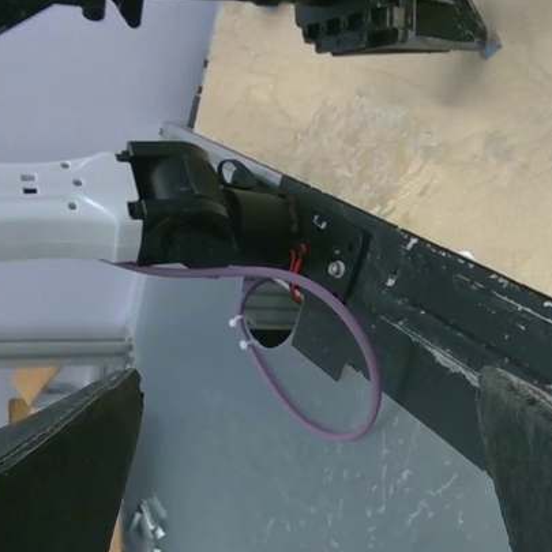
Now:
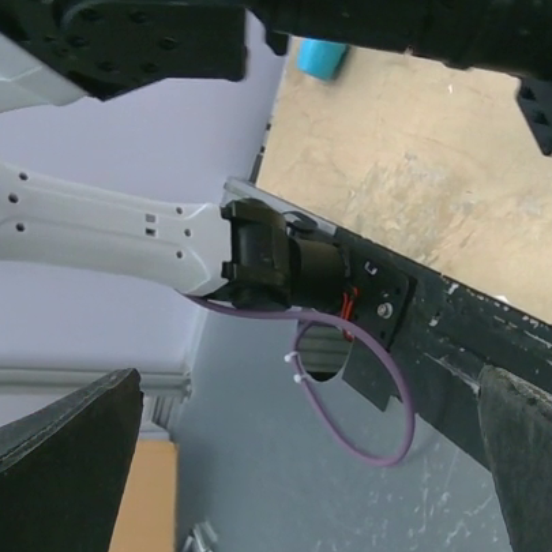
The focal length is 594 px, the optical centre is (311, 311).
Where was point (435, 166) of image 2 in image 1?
[390, 104]
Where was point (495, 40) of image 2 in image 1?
moved
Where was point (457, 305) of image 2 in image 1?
[416, 263]
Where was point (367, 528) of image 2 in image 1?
[322, 506]
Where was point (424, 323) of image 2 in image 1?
[380, 283]
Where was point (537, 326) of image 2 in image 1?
[507, 285]
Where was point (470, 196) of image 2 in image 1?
[430, 138]
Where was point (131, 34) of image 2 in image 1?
moved
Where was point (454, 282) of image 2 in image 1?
[413, 237]
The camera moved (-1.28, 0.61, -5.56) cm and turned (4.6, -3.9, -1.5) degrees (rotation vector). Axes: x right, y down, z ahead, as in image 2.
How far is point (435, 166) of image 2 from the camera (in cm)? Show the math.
In image 1: (390, 104)
Lens distortion: small
With the camera's turn undone = (390, 104) rotated by (-4.6, 3.9, 1.5) degrees = (434, 157)
Disparity in y = 157 - 166 = -9 px, too small to triangulate
Depth ~ 49.4 cm
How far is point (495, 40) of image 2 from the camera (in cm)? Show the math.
In image 1: it moved, so can't triangulate
Depth ~ 19.4 cm
